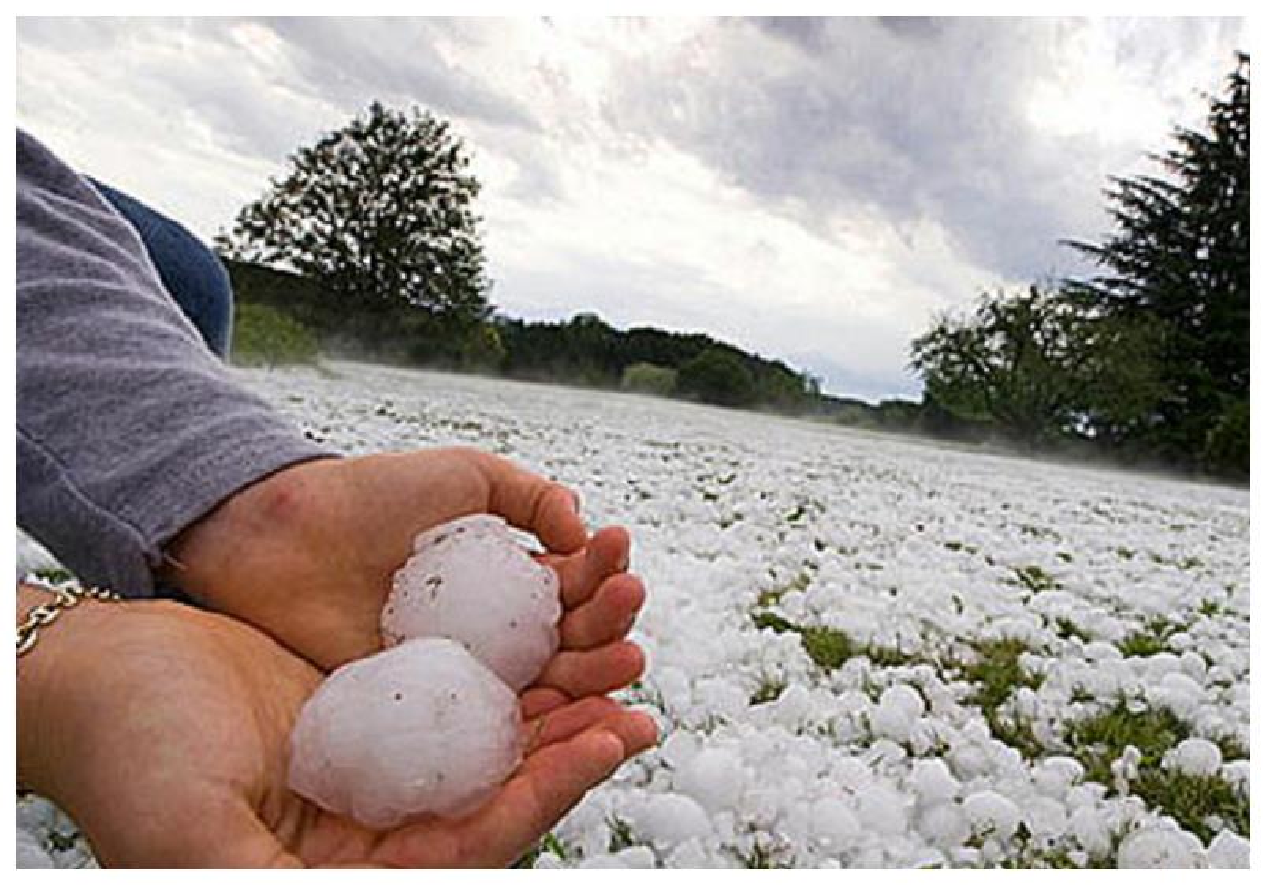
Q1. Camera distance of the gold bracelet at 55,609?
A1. 59.4cm

